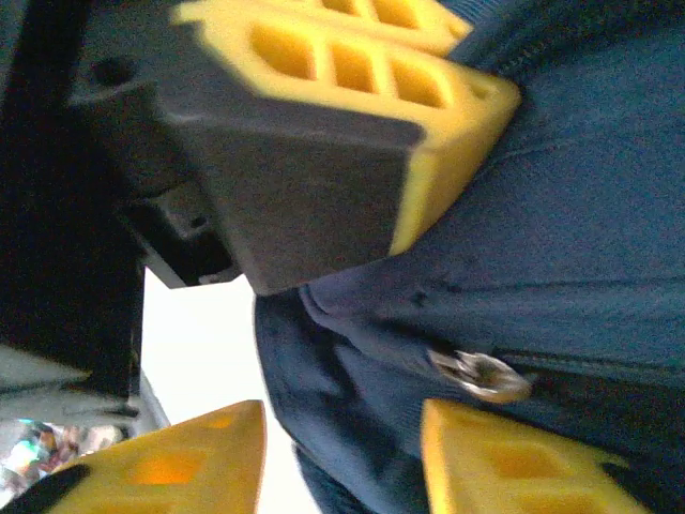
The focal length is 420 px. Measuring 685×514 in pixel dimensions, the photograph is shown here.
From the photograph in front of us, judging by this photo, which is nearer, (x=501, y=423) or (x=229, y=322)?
(x=501, y=423)

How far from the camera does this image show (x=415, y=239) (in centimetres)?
8.8

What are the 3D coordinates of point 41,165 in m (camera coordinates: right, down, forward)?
(-0.037, -0.012, 0.051)

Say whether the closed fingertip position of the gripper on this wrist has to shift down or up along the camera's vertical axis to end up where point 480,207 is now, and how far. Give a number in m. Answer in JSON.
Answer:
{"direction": "up", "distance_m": 0.046}

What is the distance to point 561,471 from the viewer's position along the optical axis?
65 mm

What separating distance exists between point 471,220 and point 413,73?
0.096 feet

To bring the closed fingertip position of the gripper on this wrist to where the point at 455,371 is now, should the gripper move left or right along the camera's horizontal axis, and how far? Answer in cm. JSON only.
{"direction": "right", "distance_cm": 2.3}

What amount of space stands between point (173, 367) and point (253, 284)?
0.950 feet

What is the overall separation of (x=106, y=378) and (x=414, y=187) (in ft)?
0.186

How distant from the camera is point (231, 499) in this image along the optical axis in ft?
0.212

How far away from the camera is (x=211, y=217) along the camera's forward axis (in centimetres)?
7.2

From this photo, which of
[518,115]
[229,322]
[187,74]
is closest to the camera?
[187,74]

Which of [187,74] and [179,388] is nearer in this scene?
[187,74]

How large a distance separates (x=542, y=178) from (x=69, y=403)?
8.4 centimetres

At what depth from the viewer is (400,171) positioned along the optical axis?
6.4 cm

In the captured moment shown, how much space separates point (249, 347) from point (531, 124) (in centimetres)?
26.7

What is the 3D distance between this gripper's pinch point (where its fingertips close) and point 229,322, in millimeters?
247

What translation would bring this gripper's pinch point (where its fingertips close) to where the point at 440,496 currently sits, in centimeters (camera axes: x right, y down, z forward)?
(1.8, 1.0, -1.3)

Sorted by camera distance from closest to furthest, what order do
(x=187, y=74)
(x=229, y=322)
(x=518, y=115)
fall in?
(x=187, y=74) < (x=518, y=115) < (x=229, y=322)

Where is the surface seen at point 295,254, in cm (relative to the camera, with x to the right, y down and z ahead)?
(-0.9, -0.1, 8.3)

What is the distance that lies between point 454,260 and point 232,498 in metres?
0.059

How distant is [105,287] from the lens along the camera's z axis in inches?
2.55

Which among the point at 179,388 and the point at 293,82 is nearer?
the point at 293,82

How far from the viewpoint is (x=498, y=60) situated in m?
0.074

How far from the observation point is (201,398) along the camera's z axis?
12.42 inches

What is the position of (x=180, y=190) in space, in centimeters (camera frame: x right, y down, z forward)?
(-2.6, -1.1, 6.8)

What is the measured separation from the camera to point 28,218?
4.9cm
